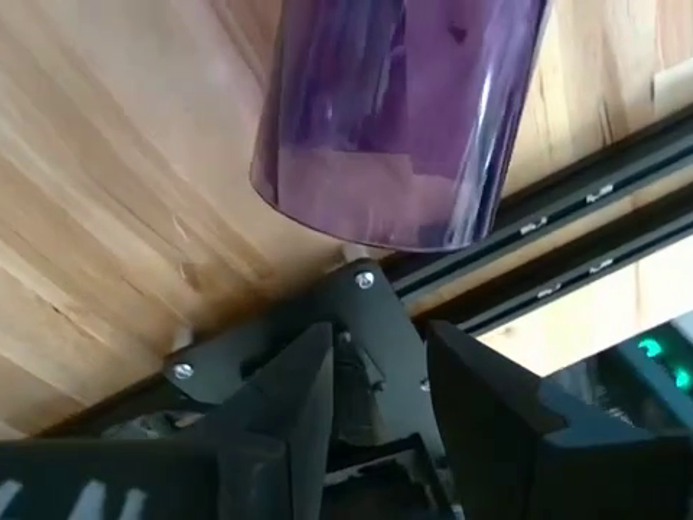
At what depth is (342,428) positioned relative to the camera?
20.4 centimetres

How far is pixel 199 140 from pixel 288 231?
0.062 m

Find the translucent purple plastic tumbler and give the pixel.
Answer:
(397, 117)

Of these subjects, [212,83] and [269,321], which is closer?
[212,83]

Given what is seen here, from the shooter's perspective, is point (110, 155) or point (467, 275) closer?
point (110, 155)

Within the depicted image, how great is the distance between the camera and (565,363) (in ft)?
1.193

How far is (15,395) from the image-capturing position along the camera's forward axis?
0.868 feet

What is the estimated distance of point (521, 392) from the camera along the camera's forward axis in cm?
7.1

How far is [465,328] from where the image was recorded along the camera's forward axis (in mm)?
280

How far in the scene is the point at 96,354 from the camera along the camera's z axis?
25.9 centimetres

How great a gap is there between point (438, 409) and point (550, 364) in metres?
0.303

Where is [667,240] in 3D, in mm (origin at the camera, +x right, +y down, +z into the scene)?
(188, -11, 272)

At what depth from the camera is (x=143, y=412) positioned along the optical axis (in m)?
0.269

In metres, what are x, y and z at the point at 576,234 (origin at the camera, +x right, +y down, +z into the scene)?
(0.134, -0.015, 0.272)

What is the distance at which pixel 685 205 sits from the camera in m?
0.266

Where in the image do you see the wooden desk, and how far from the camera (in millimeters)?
(42,188), 193 millimeters

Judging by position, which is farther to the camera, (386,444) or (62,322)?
(62,322)

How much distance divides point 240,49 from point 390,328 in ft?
0.506
